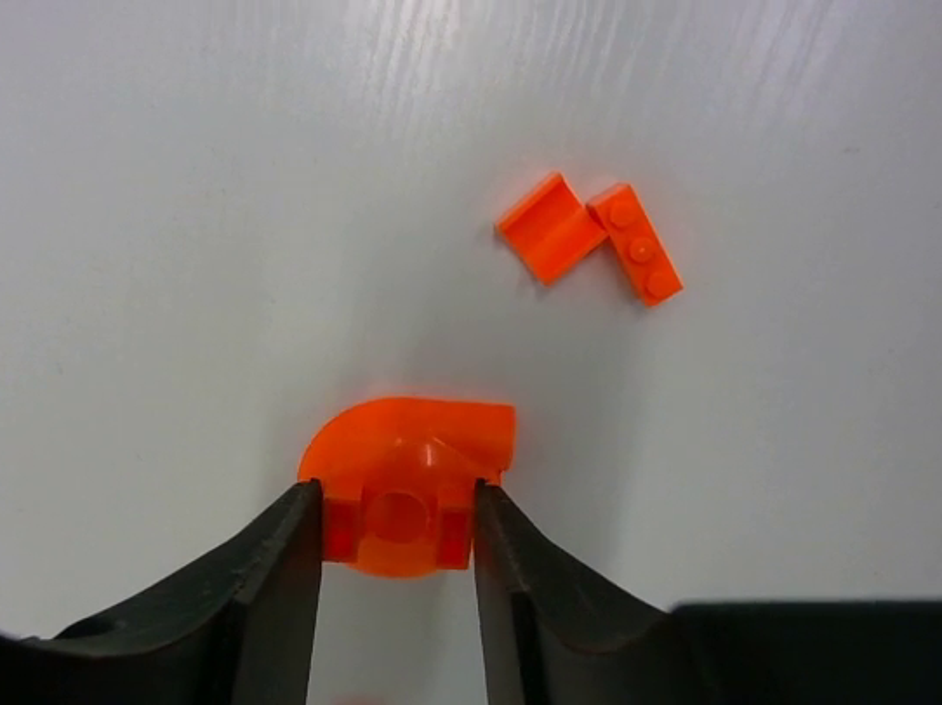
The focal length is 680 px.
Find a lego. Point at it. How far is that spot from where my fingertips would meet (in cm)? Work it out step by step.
Where the fingertips would meet: pixel (398, 502), depth ≈ 14.9 cm
Lego: pixel (551, 233), depth ≈ 13.5 cm
Forward = object depth - fingertip depth = 13.5 - 14.9 = -1.4 cm
Right of the fingertips ≈ 3.1 cm
Down from the fingertips ≈ -5.5 cm
Distance = sqrt(forward^2 + right^2 + down^2) = sqrt((-1.4)^2 + 3.1^2 + (-5.5)^2) = 6.5 cm
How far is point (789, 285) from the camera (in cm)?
14.1
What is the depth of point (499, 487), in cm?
14.3
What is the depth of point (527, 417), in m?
0.155
